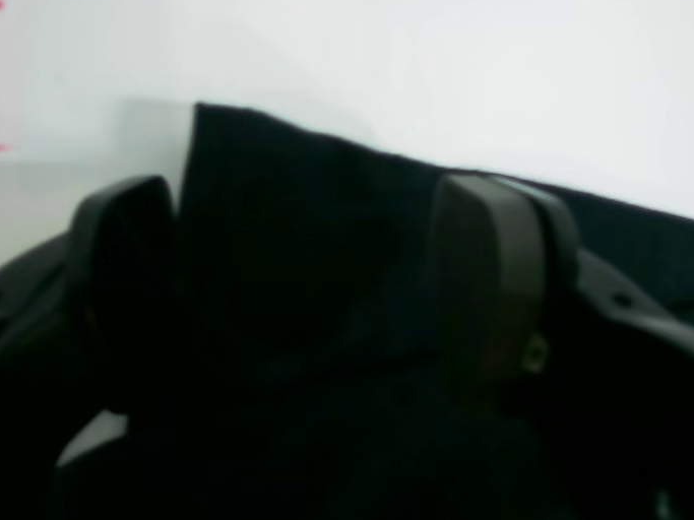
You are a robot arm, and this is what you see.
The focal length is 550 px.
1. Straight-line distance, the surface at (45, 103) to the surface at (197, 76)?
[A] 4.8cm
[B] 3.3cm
B
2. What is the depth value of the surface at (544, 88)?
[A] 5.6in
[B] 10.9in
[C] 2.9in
A
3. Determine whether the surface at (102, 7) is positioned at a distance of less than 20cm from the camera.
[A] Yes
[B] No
A
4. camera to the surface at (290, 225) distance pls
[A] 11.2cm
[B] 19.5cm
A
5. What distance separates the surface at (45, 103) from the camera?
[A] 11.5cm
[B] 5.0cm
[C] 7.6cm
A
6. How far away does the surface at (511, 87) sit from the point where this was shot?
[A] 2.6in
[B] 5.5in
B
